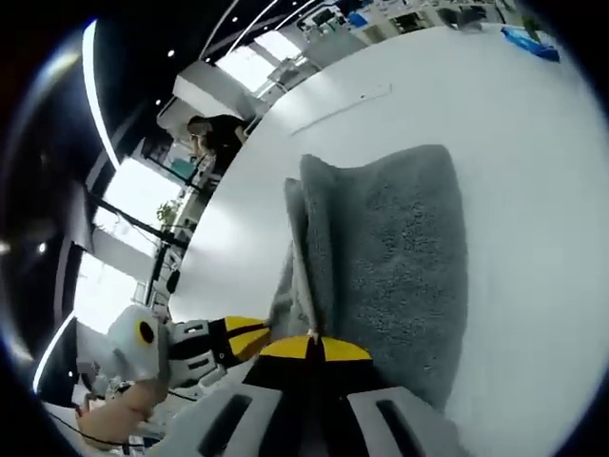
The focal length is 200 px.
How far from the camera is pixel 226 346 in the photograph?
178mm

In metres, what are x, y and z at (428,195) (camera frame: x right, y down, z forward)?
(0.090, -0.035, 0.134)

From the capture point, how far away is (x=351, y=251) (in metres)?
0.16

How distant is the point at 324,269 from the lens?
5.44 inches

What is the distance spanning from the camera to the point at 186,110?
2996 millimetres

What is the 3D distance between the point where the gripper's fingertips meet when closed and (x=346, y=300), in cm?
2.7

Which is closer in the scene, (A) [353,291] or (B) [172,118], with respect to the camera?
(A) [353,291]

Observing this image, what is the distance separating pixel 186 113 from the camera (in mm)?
3006

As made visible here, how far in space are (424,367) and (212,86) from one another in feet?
13.44

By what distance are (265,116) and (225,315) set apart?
0.96m

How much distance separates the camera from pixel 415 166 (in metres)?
0.15

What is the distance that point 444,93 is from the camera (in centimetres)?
17.5

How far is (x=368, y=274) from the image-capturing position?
5.65 inches

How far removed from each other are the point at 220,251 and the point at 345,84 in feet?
1.72

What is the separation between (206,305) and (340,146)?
15.08 inches

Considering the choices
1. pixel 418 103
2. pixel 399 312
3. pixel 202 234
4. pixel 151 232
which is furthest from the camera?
pixel 151 232

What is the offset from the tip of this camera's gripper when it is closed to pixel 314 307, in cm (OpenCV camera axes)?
(-0.9, -1.2, 0.0)

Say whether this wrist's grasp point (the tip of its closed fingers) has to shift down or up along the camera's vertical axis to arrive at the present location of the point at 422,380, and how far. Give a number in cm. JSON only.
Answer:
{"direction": "down", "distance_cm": 3.0}

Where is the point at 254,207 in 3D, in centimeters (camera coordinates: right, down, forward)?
(-11.4, -6.8, 38.7)

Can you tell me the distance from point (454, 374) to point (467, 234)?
0.10m

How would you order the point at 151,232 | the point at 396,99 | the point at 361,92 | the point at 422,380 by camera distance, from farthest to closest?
1. the point at 151,232
2. the point at 361,92
3. the point at 396,99
4. the point at 422,380

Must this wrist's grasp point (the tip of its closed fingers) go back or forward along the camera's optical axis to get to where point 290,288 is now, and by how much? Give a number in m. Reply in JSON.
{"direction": "forward", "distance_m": 0.073}

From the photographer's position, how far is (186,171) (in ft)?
5.29

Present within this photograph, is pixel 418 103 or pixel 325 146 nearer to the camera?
pixel 418 103

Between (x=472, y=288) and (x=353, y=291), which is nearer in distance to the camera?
(x=472, y=288)

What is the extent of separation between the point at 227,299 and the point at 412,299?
11.04 inches

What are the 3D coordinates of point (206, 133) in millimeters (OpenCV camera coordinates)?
(-1086, -1104, 1650)
